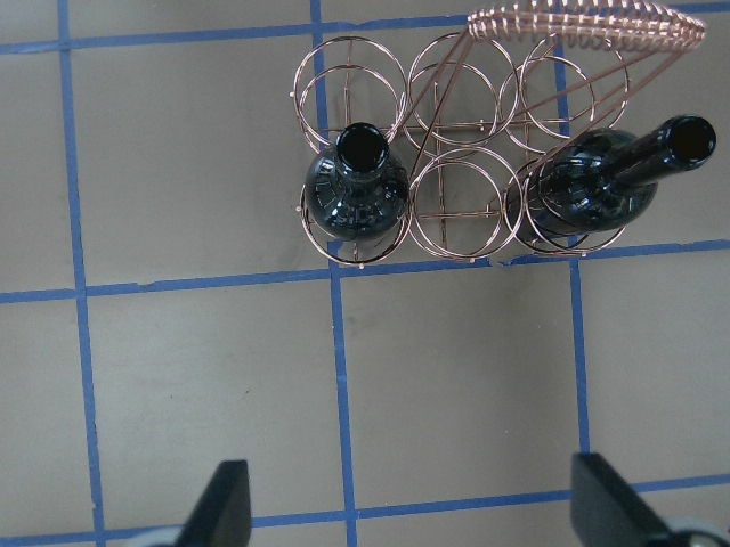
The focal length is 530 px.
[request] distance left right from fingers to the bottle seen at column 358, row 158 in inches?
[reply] 0.7 inches to the left
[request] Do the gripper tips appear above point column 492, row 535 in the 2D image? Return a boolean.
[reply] true
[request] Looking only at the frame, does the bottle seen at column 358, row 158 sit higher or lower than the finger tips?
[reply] higher
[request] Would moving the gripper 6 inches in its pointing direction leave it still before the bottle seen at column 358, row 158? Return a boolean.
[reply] false
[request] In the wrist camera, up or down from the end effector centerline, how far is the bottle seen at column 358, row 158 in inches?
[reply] 4.2 inches up
